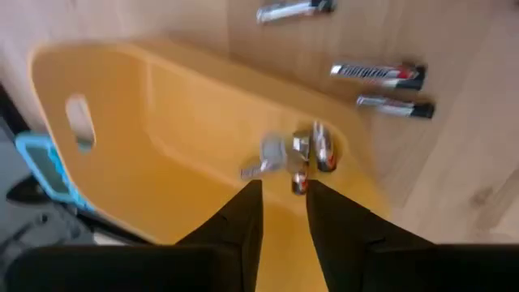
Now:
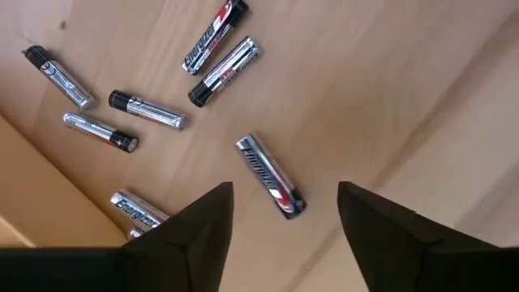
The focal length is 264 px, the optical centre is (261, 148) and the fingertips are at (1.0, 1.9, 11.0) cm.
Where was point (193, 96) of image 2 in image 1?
out of view
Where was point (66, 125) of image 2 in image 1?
[261, 25]
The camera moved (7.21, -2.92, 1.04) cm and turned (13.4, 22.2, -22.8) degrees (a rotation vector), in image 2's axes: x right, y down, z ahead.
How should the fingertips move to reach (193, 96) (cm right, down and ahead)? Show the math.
Same point in image 1: out of view, so can't triangulate
Depth by eye: about 13.0 cm
Right of the camera = (x - centre x) * depth / focal length = (193 - 261) * 13.0 / 264 = -3.3 cm
Down from the camera = (y - centre y) * depth / focal length = (96 - 148) * 13.0 / 264 = -2.6 cm
Offset = (right, down, depth) - fingertips = (-3.3, -2.6, 13.0) - (1.0, 1.9, 11.0) = (-4.3, -4.5, 2.0) cm
Between the fingers? no
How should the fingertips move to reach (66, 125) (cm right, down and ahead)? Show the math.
Same point in image 1: (261, 25)
Lens distortion: small
With the camera's turn undone = (261, 25) rotated by (-13.4, -22.2, 22.8) degrees = (196, 79)
Parallax in x = 196 - 66 = 130 px
Pixels from centre = 196 - 261 = -65 px
Depth = (focal length * move right - pixels from centre * move ahead) / parallax = (264 * 7.21 - (-65) * 1.04) / 130 = (1903.44 - (-67.6)) / 130 = 1971.04 / 130 = 15.2 cm
Right of the camera: about -11.4 cm
Down from the camera: about -1.4 cm
Offset = (right, down, depth) - fingertips = (-11.4, -1.4, 15.2) - (1.0, 1.9, 11.0) = (-12.4, -3.3, 4.2) cm
Between the fingers? no
